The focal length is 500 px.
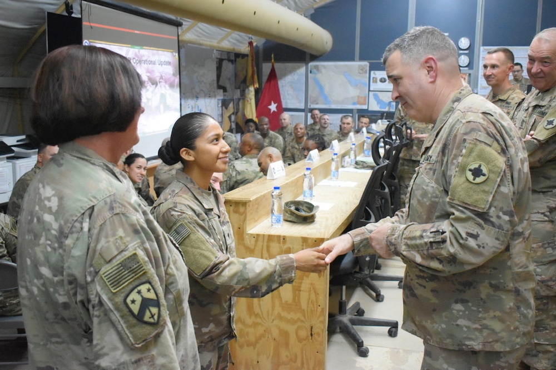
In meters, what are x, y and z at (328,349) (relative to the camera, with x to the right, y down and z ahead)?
(0.32, 1.05, 3.21)

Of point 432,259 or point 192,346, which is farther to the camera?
point 432,259

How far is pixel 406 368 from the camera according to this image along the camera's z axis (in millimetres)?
2965

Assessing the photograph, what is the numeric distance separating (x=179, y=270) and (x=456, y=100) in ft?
3.27

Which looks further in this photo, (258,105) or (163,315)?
(258,105)

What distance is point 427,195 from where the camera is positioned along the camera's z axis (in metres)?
1.52

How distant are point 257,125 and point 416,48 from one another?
801cm

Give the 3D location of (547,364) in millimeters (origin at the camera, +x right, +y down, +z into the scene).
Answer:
(1331, 889, 2490)

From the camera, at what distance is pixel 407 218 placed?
163cm

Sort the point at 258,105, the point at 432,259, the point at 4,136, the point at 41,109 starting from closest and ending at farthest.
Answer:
1. the point at 41,109
2. the point at 432,259
3. the point at 4,136
4. the point at 258,105

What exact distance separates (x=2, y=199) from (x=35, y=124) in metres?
3.57

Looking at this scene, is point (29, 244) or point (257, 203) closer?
point (29, 244)

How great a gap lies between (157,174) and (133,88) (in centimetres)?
373

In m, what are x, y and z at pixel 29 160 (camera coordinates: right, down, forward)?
(-2.09, -0.21, 4.24)

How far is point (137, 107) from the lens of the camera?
39.4 inches

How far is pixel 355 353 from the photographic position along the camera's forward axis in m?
3.16

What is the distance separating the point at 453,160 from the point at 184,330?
0.87 metres

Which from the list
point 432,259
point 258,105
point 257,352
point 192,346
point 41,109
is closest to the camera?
point 41,109

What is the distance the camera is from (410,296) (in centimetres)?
165

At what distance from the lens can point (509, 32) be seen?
376 inches

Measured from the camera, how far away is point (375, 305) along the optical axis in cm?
390

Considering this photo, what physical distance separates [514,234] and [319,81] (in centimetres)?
956

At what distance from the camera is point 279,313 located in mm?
2672
